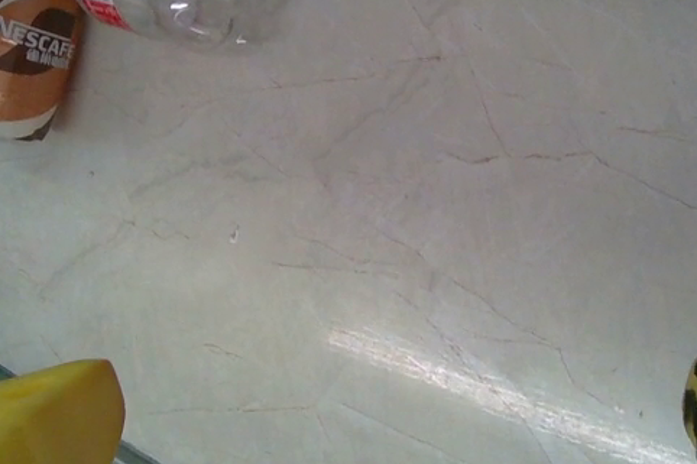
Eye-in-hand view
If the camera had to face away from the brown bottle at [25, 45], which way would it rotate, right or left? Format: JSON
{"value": "right"}
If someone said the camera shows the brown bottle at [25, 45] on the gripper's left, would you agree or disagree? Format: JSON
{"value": "agree"}
